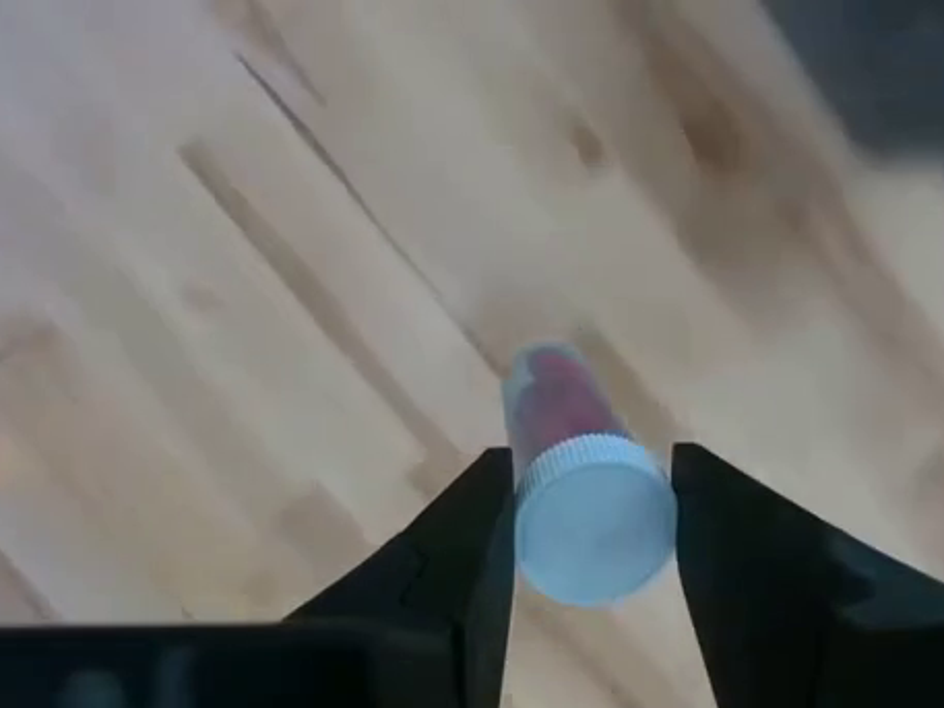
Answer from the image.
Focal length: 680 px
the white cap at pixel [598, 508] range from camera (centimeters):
10
